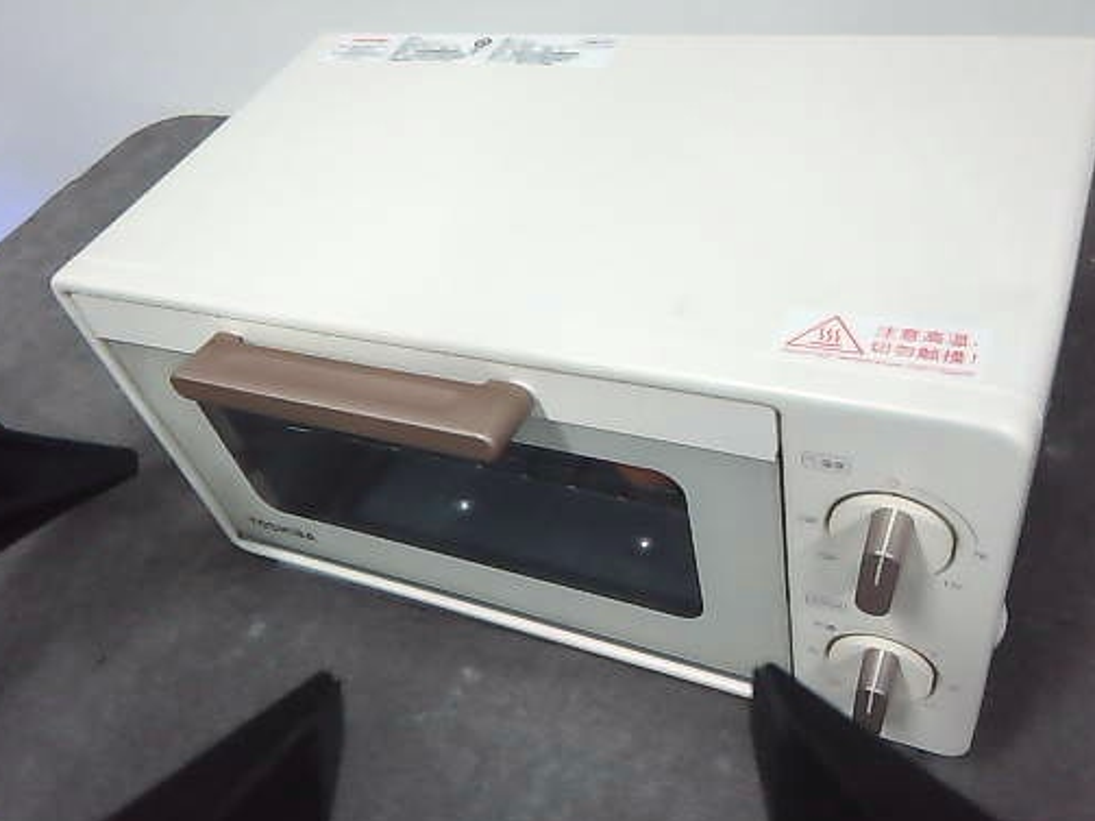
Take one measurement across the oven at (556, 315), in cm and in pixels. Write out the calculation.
True span ≈ 26.4 cm
Edges: (496, 621), (611, 40)
Span in the image = sqrt((611 - 496)^2 + (621 - 40)^2) = 592 px
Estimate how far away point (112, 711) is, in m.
0.50
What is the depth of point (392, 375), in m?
0.33
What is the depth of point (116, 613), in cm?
54.1
